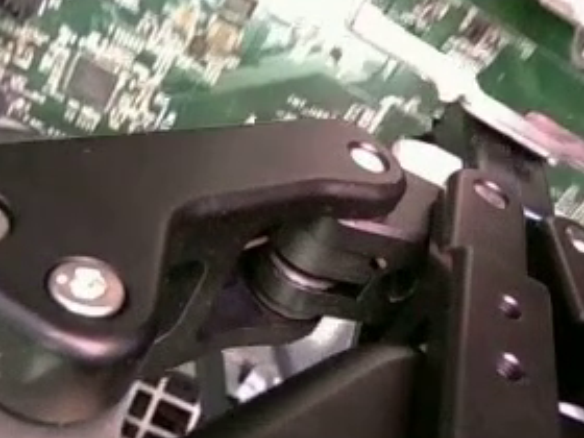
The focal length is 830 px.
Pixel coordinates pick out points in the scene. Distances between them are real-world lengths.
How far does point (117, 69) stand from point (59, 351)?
15.6 centimetres

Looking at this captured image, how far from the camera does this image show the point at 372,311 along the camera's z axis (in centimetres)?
11.4

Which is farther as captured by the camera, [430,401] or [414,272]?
[414,272]

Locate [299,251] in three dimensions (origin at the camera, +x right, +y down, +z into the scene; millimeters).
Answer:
(1, 4, 109)

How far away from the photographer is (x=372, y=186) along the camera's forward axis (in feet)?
0.363

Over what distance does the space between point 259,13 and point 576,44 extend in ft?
0.249

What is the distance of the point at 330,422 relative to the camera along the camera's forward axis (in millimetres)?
76

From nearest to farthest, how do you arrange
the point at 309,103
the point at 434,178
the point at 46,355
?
1. the point at 46,355
2. the point at 434,178
3. the point at 309,103

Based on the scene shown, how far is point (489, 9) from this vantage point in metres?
0.189

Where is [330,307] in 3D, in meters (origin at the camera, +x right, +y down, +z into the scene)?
(0.005, 0.012, 0.112)

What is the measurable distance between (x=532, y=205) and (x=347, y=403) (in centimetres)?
6.3

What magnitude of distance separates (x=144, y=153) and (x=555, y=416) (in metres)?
0.052

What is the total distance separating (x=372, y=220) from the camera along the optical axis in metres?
0.115

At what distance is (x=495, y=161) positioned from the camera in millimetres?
136

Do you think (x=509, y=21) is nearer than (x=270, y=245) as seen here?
No

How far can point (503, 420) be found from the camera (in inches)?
2.89

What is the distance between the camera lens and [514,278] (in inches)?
3.86

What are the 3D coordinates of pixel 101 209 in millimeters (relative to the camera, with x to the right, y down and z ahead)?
(-18, -1, 84)

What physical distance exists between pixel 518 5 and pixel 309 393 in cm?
13.7

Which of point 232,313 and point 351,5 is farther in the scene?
point 351,5

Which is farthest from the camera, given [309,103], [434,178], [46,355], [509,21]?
[309,103]

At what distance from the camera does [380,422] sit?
0.257ft

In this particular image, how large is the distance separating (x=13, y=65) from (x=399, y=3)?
0.099 m
